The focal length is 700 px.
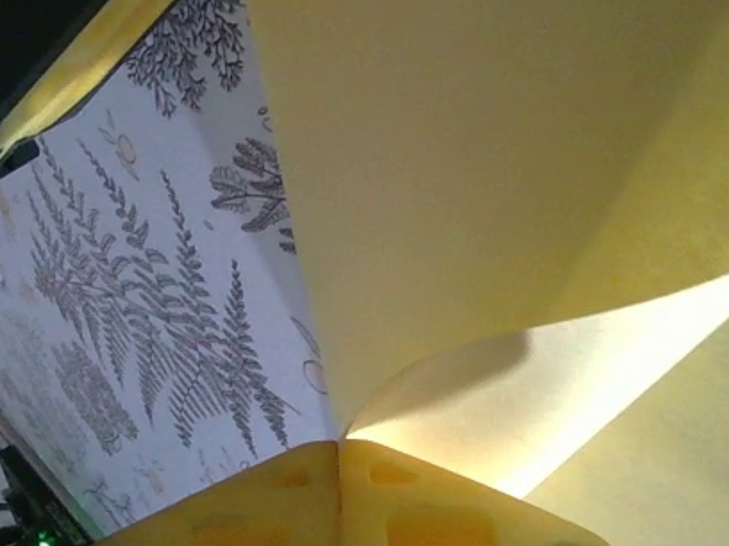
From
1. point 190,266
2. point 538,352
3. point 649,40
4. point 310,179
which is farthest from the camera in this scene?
point 190,266

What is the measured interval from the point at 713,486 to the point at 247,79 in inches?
3.69

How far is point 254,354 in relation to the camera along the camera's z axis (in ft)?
0.537

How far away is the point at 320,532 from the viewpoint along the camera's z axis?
69mm

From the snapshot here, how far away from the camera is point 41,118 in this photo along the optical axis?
9.3 centimetres

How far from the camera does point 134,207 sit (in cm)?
17.7

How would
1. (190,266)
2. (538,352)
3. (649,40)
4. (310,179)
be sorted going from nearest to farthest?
1. (649,40)
2. (538,352)
3. (310,179)
4. (190,266)

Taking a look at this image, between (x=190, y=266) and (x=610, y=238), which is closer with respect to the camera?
(x=610, y=238)

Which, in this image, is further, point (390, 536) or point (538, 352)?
point (538, 352)

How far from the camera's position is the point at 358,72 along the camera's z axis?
3.96 inches

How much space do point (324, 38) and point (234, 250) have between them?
0.060m

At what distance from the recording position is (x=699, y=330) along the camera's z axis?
8.2 cm

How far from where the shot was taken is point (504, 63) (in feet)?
0.274

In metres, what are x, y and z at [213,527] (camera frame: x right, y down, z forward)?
(-0.015, 0.026, 0.072)

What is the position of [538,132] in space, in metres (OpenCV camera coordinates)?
(0.021, -0.017, 0.084)

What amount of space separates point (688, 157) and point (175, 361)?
15.9 centimetres

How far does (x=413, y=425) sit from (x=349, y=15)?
0.059 metres

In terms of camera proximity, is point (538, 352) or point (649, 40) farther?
point (538, 352)

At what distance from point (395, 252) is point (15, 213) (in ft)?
0.656

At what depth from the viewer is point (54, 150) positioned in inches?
7.93

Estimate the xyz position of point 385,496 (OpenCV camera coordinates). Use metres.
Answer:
(0.002, 0.024, 0.076)

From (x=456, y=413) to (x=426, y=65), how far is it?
0.157 ft

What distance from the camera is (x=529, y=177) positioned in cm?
8.8
